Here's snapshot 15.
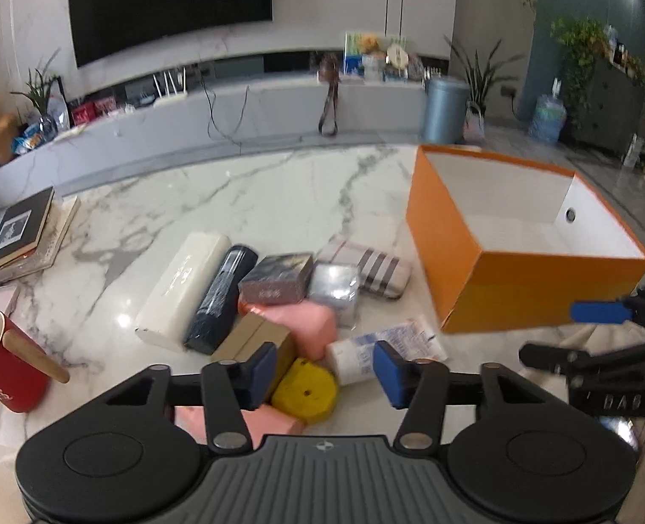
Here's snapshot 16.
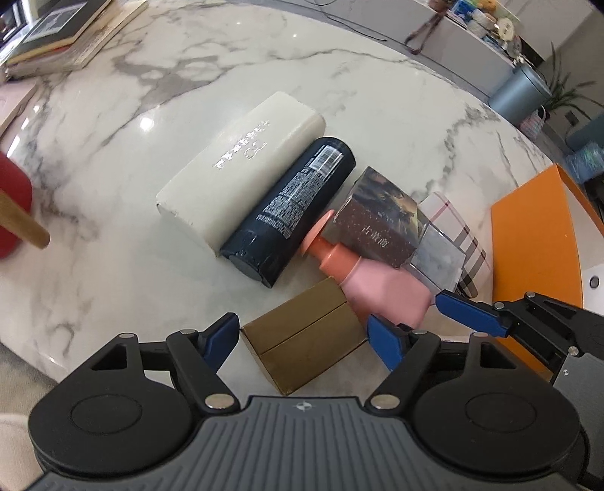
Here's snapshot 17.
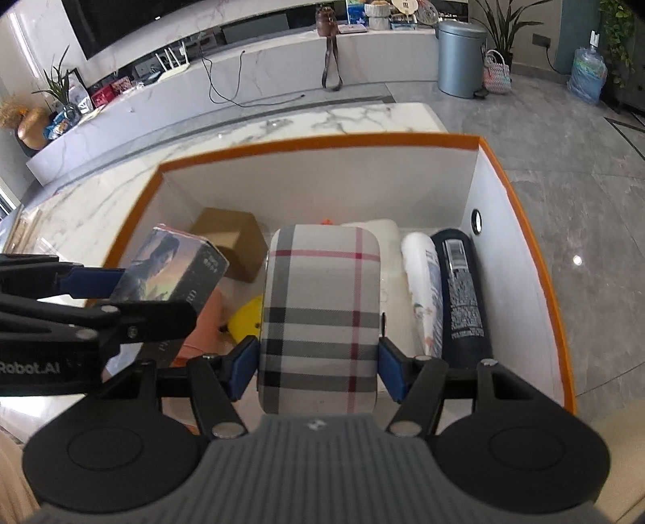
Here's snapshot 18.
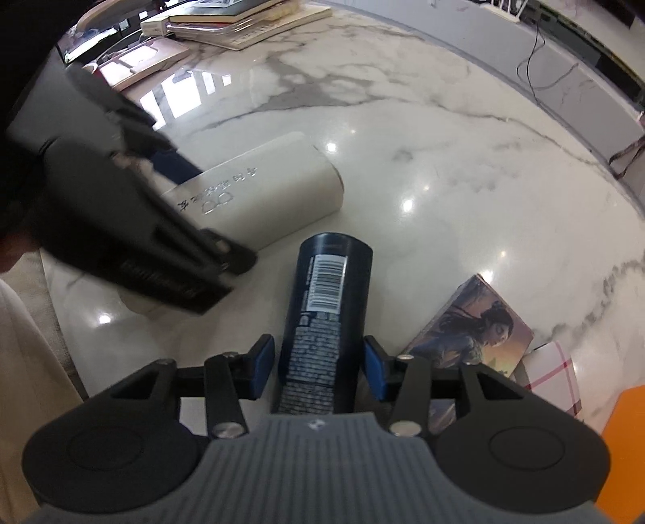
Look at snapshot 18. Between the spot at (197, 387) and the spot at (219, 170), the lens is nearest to the spot at (197, 387).
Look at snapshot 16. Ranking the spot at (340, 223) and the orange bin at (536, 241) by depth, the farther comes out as the orange bin at (536, 241).
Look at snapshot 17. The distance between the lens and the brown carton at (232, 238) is 0.254m.
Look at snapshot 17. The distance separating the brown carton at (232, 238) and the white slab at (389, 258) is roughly 0.136m.
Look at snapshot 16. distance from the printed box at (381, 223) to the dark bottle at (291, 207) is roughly 0.063m
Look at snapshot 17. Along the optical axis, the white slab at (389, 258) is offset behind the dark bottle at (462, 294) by 0.034m.
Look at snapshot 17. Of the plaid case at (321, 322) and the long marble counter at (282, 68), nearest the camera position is the plaid case.
